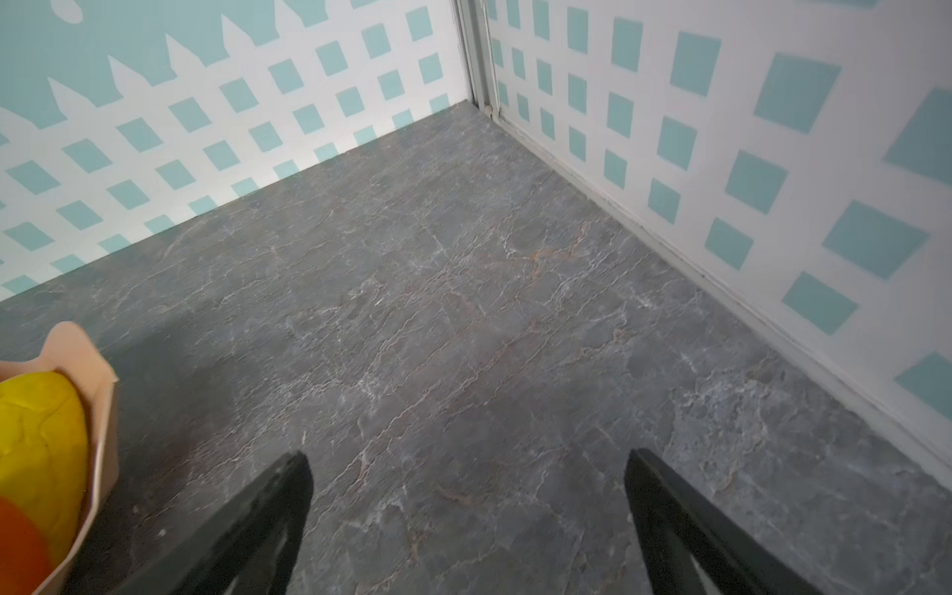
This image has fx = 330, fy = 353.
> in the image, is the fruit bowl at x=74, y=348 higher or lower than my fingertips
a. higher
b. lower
a. higher
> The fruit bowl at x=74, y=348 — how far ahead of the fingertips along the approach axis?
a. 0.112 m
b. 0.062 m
a. 0.112 m
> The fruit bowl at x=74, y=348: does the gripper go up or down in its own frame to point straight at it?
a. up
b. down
b. down
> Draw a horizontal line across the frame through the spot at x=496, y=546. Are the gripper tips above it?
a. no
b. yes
b. yes
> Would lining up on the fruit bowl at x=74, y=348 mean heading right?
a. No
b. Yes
a. No
